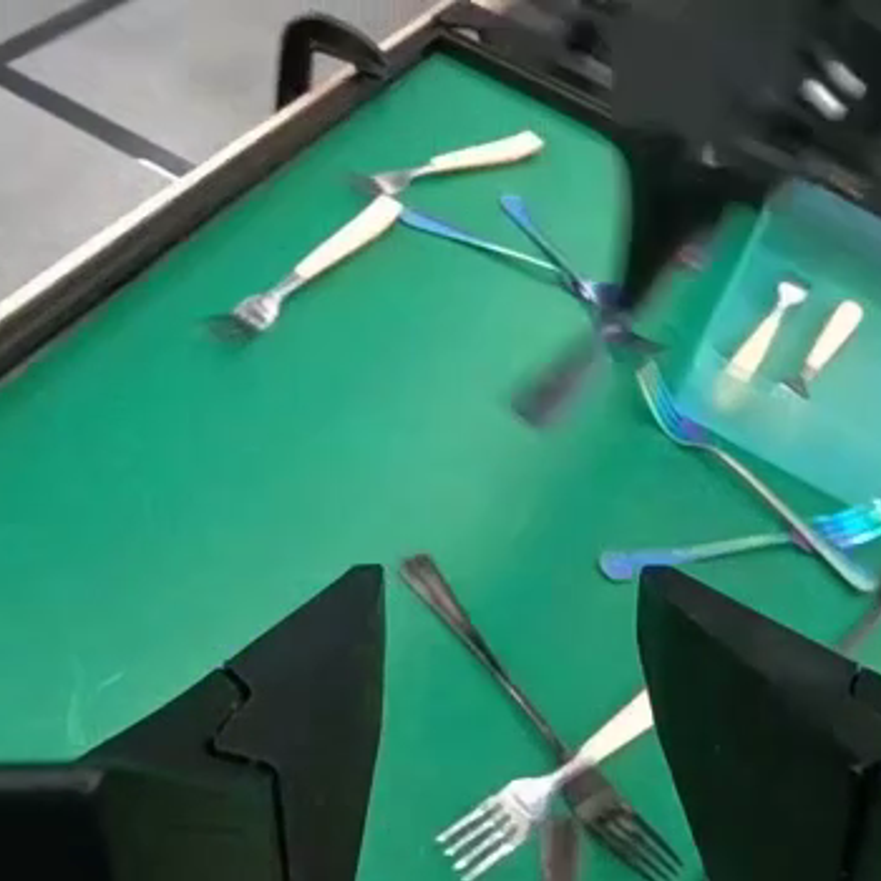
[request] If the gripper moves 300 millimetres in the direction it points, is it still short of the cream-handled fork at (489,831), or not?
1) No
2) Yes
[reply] 1
